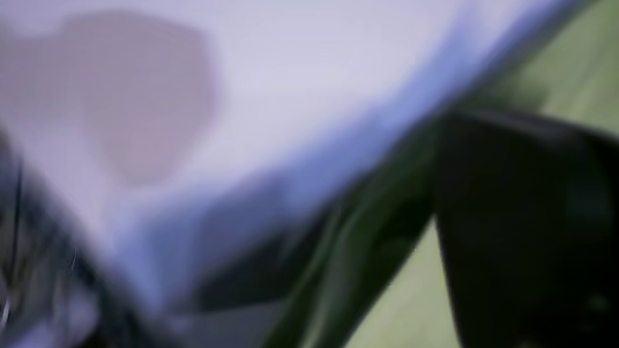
How far does point (x=113, y=232) lie from the point of view of this shot? 164mm
is point (x=35, y=56) behind point (x=417, y=281) depth-wise
Answer yes or no. No
From this vantage point, how far off is point (x=604, y=184)? 71mm
Depth reading at point (x=504, y=69)? 202mm
Tell me the distance from the viewpoint to point (x=247, y=8). 164mm
